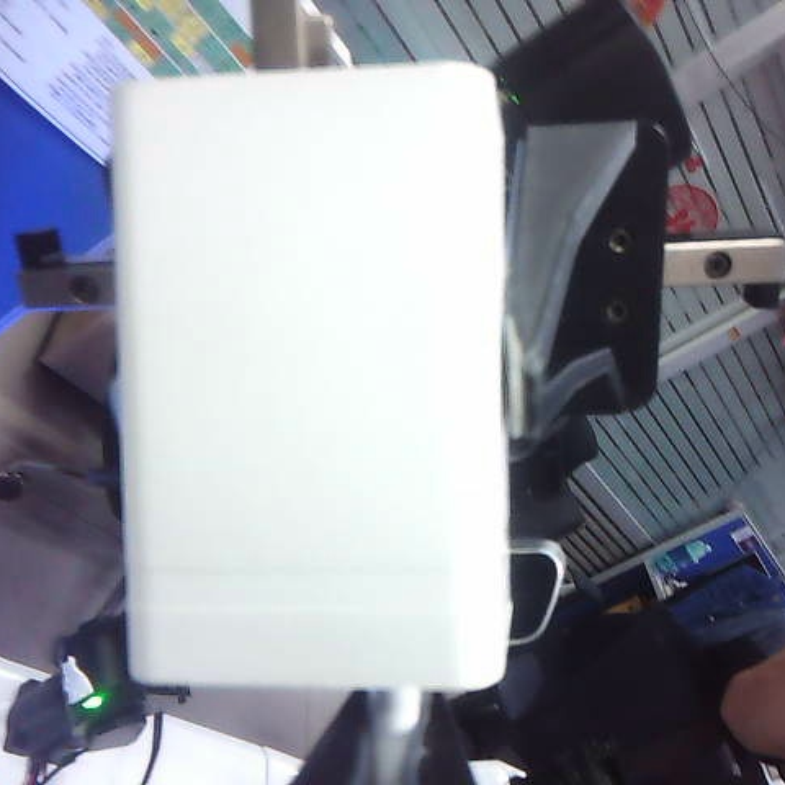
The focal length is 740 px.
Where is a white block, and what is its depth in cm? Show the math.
Pixel: (311, 216)
Edge pixels: (307, 70), (315, 684)
Apparent size = √((315 − 307)² + (684 − 70)²) = 614 px
True size ≈ 6.7 cm
Depth = focal length × true size ÷ apparent size = 740 × 6.7 ÷ 614 = 8.1 cm
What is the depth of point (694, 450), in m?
3.04
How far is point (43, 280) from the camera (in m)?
0.16
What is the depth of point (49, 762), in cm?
55.5
